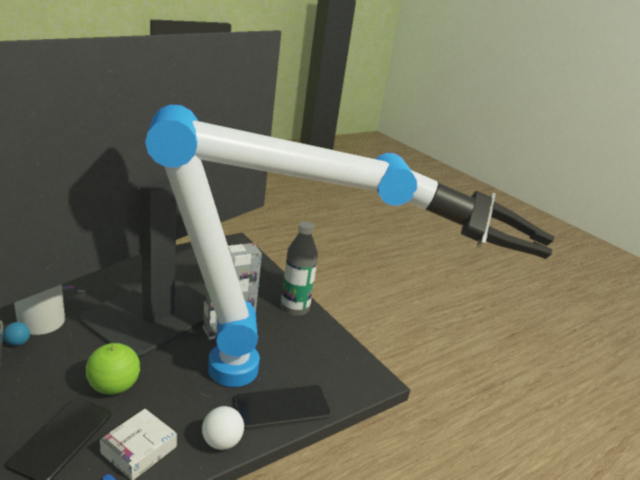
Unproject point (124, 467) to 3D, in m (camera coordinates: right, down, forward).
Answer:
(-0.266, 0.310, 0.763)

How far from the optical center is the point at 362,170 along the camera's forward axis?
2.888 ft

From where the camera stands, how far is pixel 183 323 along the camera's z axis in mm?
1058

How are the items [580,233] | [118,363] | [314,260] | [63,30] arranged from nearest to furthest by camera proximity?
[118,363] < [314,260] < [63,30] < [580,233]

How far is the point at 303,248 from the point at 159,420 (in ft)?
1.356

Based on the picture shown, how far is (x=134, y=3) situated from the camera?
121.23 inches

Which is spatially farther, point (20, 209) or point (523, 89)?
point (523, 89)

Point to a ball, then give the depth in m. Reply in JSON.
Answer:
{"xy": [16, 333], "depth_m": 0.938}

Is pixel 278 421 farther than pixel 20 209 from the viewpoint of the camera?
Yes

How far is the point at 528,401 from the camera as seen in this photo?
6.490 feet

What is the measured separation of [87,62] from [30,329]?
49.2 centimetres

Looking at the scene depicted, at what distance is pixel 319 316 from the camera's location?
3.790 feet

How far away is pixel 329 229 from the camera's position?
2947mm

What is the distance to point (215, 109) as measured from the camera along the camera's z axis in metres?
1.001

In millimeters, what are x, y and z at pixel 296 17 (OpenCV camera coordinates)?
(-156, -1480, 3727)

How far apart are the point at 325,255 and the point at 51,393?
1.881 m

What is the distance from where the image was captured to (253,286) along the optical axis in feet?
3.379

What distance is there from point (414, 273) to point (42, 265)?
2023 millimetres
